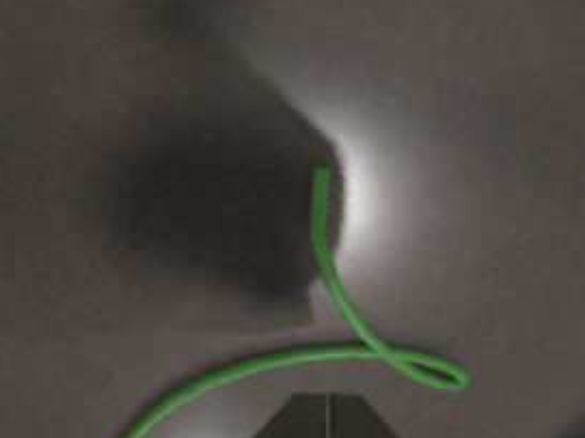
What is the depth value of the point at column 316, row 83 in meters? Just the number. 0.137
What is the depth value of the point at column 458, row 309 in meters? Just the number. 0.180
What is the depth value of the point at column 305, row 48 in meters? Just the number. 0.133
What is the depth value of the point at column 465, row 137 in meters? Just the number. 0.152
